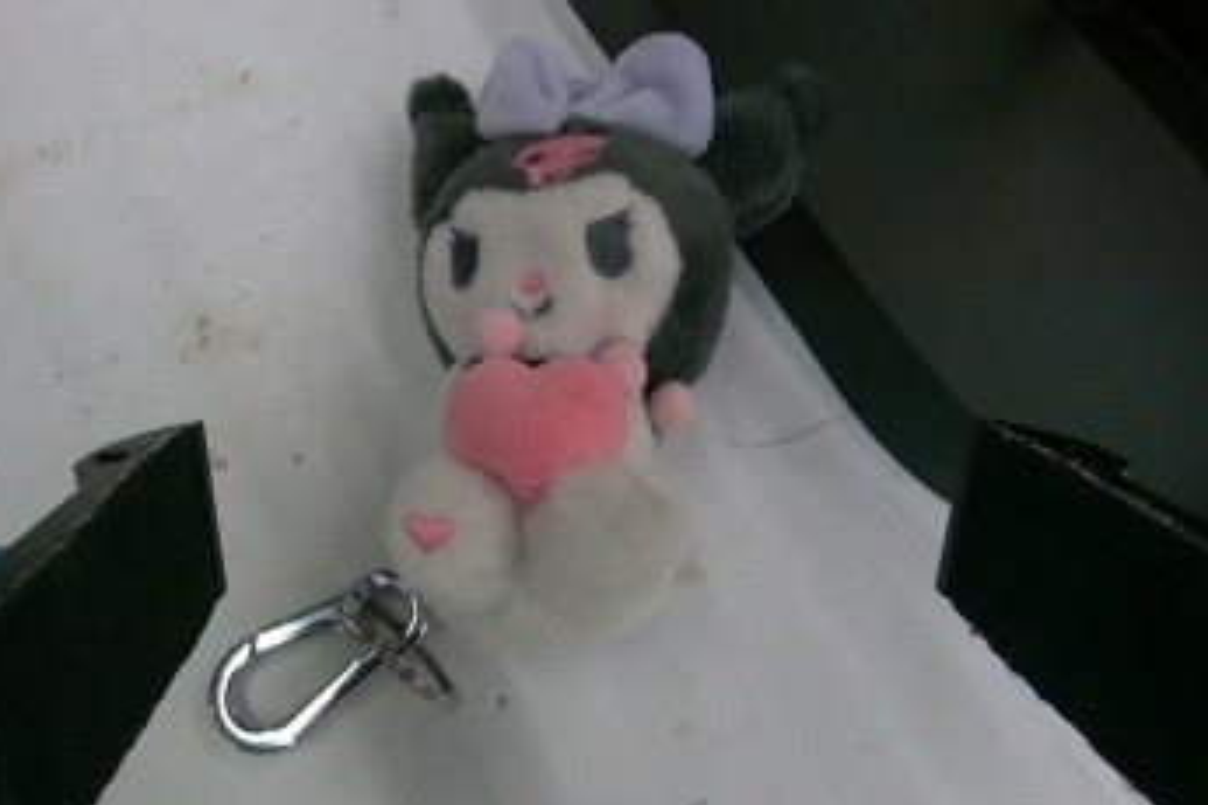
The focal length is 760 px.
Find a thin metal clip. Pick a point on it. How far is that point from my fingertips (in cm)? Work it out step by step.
Where the fingertips would meet: at (556, 463), depth ≈ 11.2 cm
Thin metal clip: at (351, 614), depth ≈ 15.8 cm
Forward = object depth - fingertip depth = 15.8 - 11.2 = 4.6 cm
Right of the fingertips ≈ -3.9 cm
Down from the fingertips ≈ 3.4 cm
Distance = sqrt(forward^2 + right^2 + down^2) = sqrt(4.6^2 + (-3.9)^2 + 3.4^2) = 6.9 cm
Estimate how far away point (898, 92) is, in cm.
21.3
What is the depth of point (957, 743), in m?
0.160
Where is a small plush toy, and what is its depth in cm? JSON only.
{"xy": [593, 183], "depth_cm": 13.4}
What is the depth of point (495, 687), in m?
0.159
